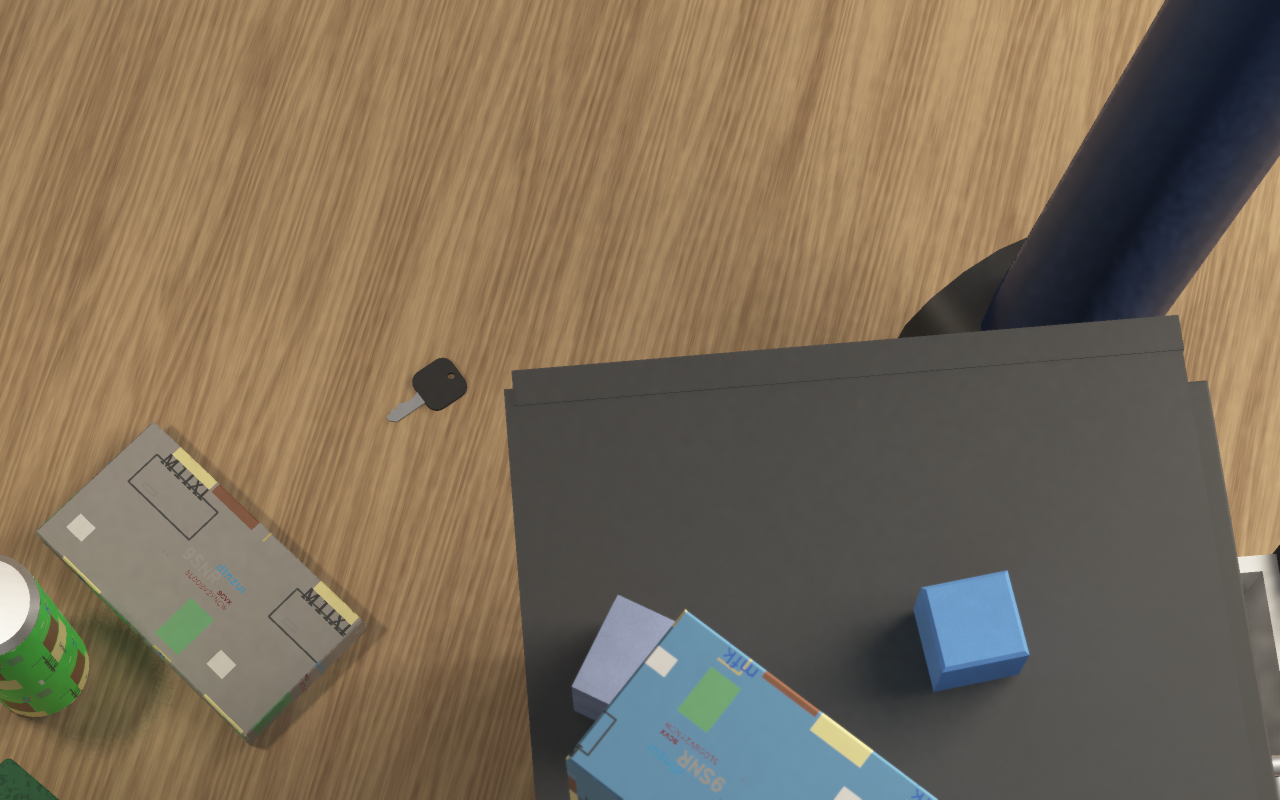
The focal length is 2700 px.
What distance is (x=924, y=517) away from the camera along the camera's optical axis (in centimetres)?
102.1

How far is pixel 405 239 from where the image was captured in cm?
152.6

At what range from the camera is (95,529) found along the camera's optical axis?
4.743 ft

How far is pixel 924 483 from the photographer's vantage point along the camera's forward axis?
1.026 meters

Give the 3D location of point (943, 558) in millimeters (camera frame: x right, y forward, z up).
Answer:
(114, 1016, -60)

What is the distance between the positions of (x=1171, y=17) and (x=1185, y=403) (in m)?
0.158

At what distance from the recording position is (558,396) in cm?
103.7

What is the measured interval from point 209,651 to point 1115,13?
0.636 meters

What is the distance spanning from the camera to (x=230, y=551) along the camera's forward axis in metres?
1.442

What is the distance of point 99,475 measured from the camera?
1456mm

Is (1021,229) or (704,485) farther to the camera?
(1021,229)

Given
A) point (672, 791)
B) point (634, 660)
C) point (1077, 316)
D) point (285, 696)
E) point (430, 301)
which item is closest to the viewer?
point (672, 791)

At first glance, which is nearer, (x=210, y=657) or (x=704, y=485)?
(x=704, y=485)

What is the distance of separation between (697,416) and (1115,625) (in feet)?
0.577

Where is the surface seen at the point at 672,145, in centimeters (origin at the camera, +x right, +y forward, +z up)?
(1.9, 154.5, 14.6)

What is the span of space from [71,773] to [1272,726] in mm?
618

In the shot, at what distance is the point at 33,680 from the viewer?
53.80 inches
